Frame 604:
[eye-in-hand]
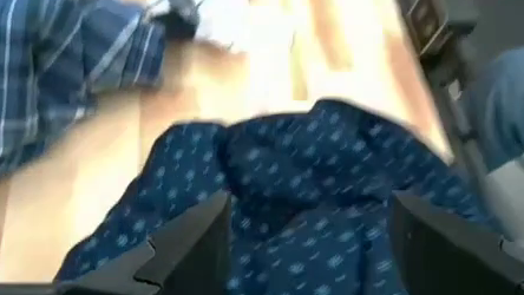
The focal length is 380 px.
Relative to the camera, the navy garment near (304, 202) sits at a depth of 22.7 centimetres.
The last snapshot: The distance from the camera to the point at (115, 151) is 28.5 centimetres.
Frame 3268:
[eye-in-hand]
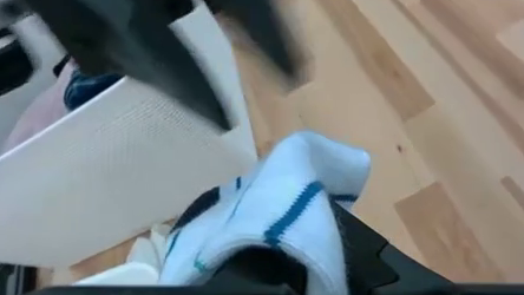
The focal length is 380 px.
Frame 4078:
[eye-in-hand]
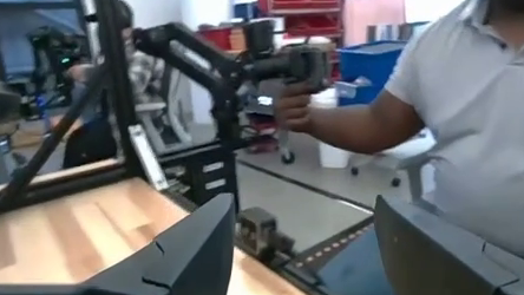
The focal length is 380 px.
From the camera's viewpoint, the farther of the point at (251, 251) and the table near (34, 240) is the table near (34, 240).
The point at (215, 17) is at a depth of 387.0 centimetres.
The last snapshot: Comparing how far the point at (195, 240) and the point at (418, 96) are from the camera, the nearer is the point at (195, 240).
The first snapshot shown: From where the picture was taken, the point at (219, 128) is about 25.7 centimetres away.
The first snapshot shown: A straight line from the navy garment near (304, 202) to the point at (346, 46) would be 17.0 centimetres long.
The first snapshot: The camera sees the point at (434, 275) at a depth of 7.8 centimetres.
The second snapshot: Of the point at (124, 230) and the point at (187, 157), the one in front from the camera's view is the point at (187, 157).
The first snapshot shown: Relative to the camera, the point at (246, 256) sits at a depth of 19.3 centimetres.
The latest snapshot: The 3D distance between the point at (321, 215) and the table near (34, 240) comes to 173.3 centimetres.
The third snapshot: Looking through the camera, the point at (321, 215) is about 215.1 centimetres away.
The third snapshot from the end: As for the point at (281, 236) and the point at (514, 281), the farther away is the point at (281, 236).
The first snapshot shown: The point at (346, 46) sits 33.5 centimetres from the camera.
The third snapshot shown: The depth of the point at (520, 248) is 59.8 centimetres.
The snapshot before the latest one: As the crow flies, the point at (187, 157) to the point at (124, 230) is 16.6 centimetres.
